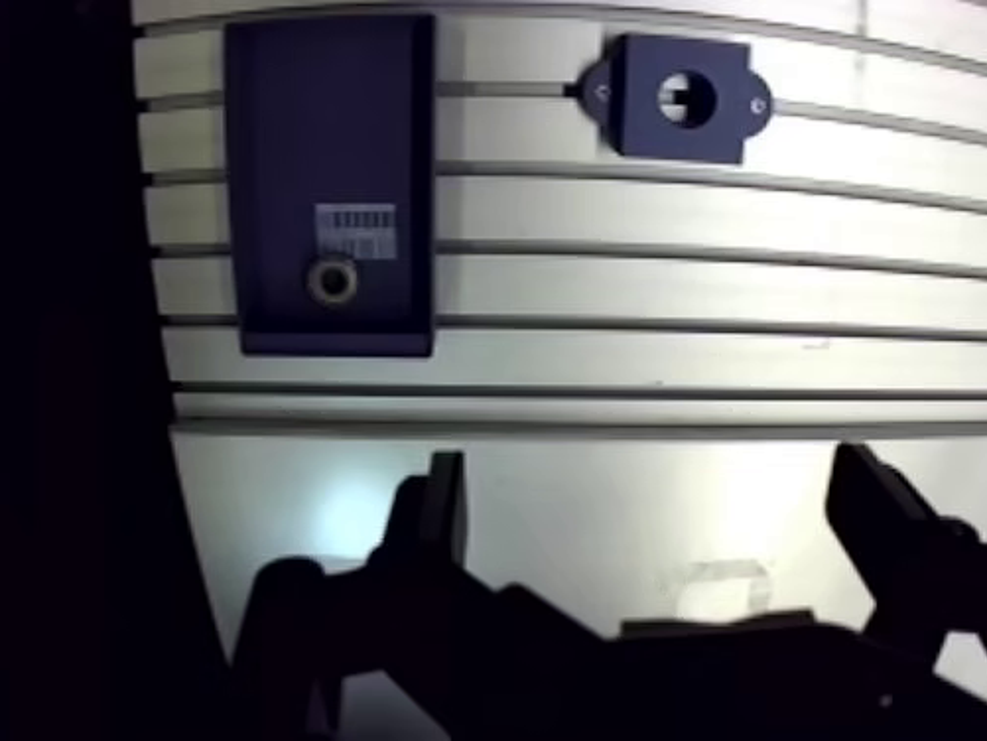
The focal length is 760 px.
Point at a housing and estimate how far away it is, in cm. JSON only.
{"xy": [729, 103], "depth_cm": 41.3}
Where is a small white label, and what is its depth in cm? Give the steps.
Position in the image: (359, 223)
Endpoints: (356, 203), (356, 259)
Span in pixels = 259 - 203 = 56 px
True span: about 3.5 cm
Depth = focal length * true span / span in pixels = 760 * 3.5 / 56 = 47.5 cm
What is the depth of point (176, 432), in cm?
50.6
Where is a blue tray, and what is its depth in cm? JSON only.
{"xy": [328, 121], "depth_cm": 42.9}
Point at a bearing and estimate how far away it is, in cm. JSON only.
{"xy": [335, 278], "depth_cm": 46.8}
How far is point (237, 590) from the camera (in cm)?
56.8
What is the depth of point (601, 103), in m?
0.43
